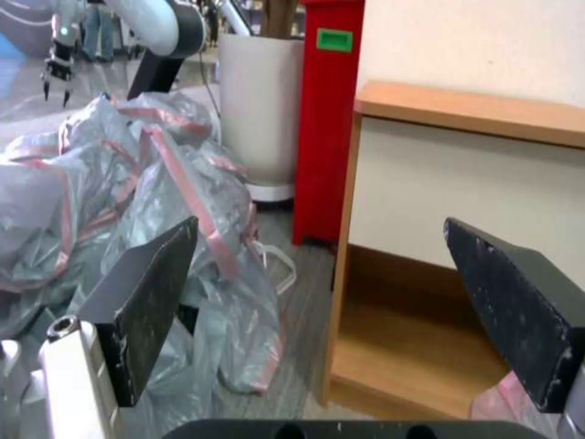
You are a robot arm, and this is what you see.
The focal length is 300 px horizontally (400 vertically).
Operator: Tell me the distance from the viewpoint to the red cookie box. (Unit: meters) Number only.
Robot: not in the image
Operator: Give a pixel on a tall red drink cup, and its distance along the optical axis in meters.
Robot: can't see any tall red drink cup
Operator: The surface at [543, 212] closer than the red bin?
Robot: yes
